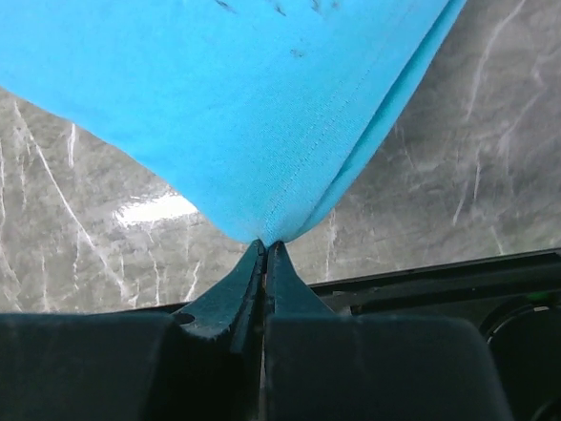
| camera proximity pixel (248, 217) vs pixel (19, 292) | Pixel (248, 217). |
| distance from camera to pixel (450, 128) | 18.8 centimetres. |
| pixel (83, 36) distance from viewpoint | 19.7 centimetres. |
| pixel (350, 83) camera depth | 18.0 centimetres. |
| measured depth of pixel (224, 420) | 6.3 centimetres. |
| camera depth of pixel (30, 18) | 19.9 centimetres. |
